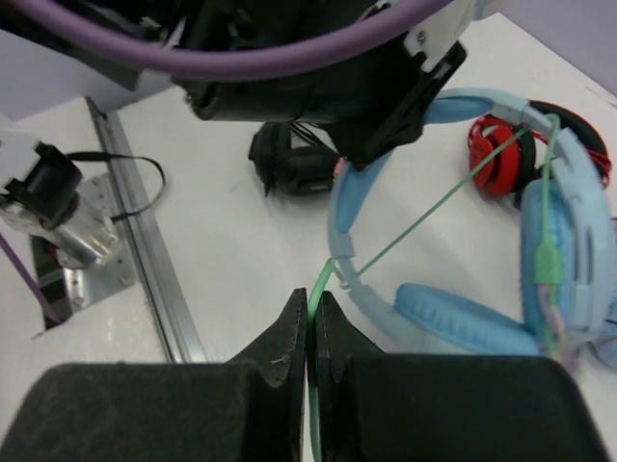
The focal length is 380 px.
Quick check: how far is the headphones located at (578, 202) from point (204, 334) (mm)? Number only.
387
Is the headphones located at (578, 202) nearer the camera than point (204, 334), or is it the reverse?
headphones located at (578, 202)
What's the distance from my viewpoint to point (48, 80) (mm)? Number only.
604
Tell me the depth offset from point (57, 361) to point (64, 132). Give it in mm. Number only.
174
I'd like to know which is nearer the camera: point (599, 227) or point (475, 299).
point (599, 227)
